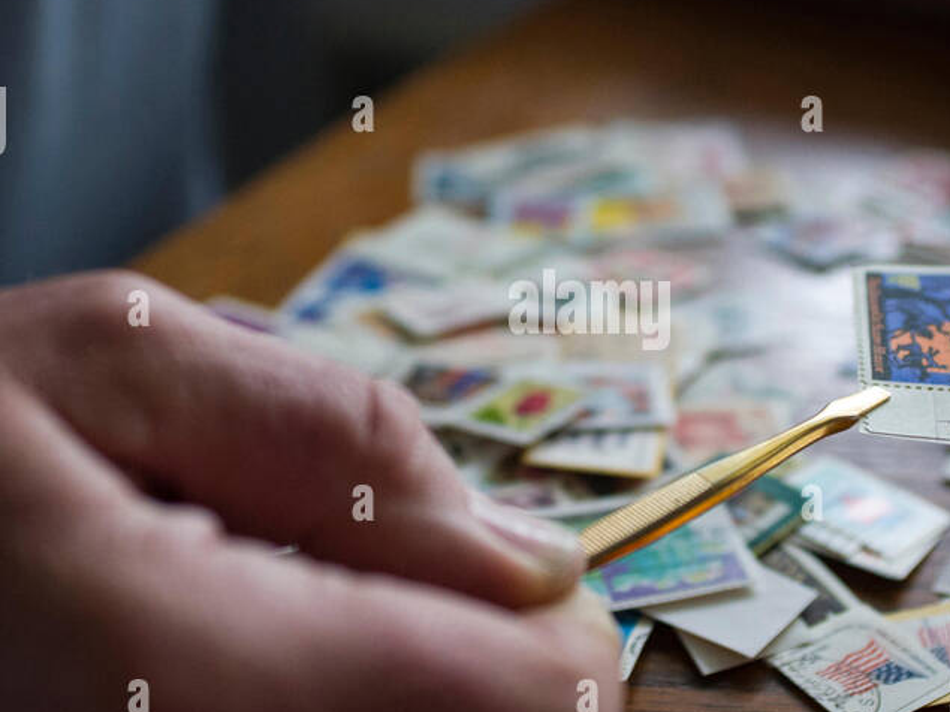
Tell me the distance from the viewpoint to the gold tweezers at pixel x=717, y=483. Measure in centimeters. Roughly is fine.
27 centimeters
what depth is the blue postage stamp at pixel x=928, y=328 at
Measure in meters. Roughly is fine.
0.29 meters
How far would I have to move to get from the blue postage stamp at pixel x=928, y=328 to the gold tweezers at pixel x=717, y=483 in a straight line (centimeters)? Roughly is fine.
5 centimeters
